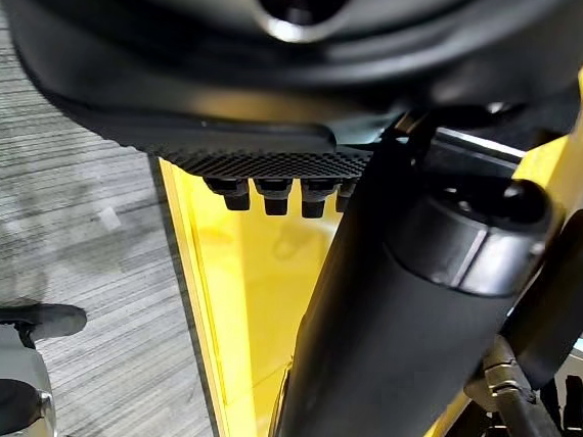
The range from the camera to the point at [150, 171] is 566 millimeters.
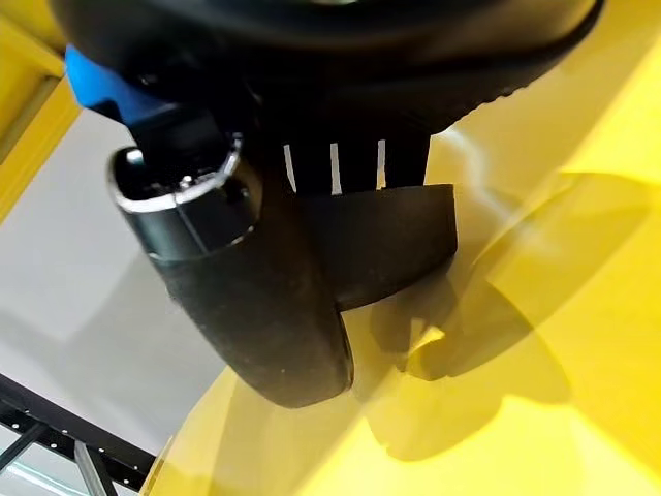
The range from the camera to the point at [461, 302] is 104 millimeters.
